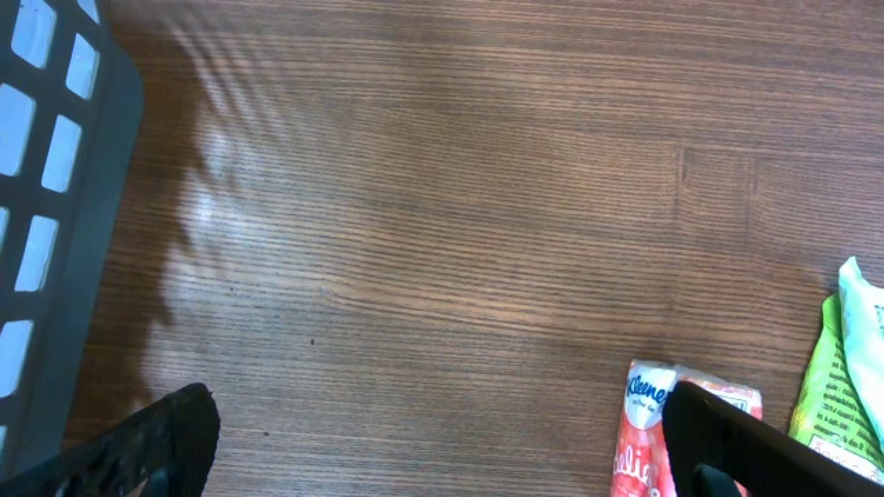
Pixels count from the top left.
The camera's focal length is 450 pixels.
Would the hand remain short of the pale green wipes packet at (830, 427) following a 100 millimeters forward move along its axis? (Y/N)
N.

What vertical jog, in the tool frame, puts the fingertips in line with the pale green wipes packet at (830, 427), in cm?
8.0 centimeters down.

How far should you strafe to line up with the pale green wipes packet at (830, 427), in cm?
16.8 centimeters to the right.

